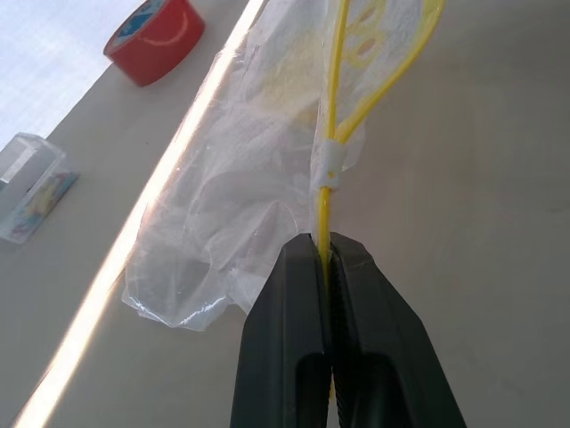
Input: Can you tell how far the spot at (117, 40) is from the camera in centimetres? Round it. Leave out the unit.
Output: 40
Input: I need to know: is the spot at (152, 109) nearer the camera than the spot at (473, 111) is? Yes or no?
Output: no
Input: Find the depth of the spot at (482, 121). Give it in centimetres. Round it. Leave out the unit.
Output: 14
